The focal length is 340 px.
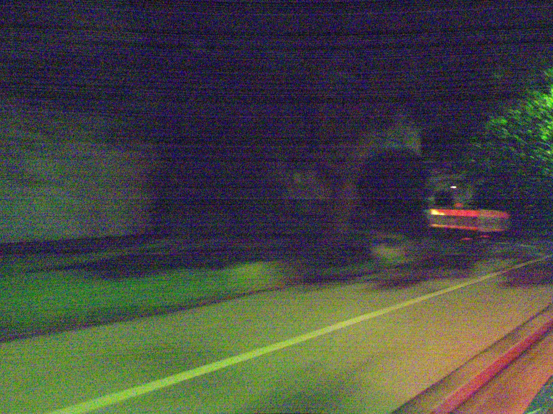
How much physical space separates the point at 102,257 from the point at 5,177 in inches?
196

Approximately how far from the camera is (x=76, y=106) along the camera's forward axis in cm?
625

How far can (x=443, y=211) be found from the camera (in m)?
15.8

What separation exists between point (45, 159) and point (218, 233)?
225 inches

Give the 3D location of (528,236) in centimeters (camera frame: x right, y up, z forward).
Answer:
(999, -114, 1322)

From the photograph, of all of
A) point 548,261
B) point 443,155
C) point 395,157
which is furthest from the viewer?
point 395,157

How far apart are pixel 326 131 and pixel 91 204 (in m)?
8.17

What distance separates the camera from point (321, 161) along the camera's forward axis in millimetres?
10622

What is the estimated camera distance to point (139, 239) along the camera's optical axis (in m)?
11.3

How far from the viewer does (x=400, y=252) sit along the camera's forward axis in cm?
794

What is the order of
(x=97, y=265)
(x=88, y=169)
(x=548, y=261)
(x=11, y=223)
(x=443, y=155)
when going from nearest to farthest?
(x=97, y=265) < (x=548, y=261) < (x=11, y=223) < (x=88, y=169) < (x=443, y=155)

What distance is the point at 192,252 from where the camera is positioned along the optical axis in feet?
29.2

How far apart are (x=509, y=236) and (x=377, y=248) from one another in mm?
8217

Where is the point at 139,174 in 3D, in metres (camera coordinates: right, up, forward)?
(-5.04, 1.16, 12.85)

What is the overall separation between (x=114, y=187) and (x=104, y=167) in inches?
28.9

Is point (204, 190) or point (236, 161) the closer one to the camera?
point (204, 190)

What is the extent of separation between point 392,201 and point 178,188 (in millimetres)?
13697

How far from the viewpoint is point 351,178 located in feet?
72.1

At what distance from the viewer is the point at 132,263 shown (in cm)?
710

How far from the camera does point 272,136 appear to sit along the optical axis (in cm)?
1226

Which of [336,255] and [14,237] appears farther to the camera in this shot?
[14,237]

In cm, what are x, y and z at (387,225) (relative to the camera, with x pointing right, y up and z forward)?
(527, -84, 1615)

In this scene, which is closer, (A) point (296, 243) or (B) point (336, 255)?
(B) point (336, 255)
